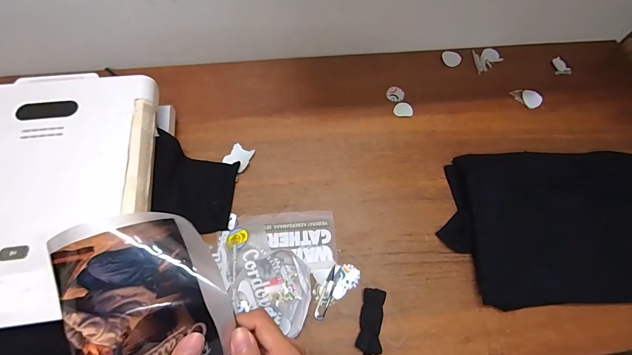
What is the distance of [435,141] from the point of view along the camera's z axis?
888 mm

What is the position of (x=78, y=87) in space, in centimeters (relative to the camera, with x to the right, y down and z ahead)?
(-53.8, -20.4, 70.8)

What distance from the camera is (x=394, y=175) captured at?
834 millimetres

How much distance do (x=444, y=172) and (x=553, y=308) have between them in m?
0.39

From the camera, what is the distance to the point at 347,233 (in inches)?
30.09

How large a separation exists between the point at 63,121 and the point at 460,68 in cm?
108.1

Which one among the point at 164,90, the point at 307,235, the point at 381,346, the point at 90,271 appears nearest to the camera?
the point at 90,271

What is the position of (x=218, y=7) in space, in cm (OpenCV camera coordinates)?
(-28.1, -48.8, 89.9)

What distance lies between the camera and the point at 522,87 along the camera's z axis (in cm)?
97.3

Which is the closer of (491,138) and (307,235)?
(307,235)

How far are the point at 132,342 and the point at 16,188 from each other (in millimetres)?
598

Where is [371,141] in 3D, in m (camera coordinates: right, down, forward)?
(0.154, -0.100, 0.873)

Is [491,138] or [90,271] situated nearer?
[90,271]

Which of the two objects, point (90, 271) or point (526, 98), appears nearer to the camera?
point (90, 271)

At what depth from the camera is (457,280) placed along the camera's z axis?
73.8 cm

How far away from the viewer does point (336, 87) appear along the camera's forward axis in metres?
0.96

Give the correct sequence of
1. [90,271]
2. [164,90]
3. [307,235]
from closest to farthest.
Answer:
[90,271]
[307,235]
[164,90]

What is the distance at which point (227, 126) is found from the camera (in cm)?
88.6

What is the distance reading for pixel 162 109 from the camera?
2.575ft

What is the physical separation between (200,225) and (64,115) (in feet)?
1.22

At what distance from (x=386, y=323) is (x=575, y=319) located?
0.41 m

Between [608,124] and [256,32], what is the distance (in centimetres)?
108.9

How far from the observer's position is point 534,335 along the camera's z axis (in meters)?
0.69
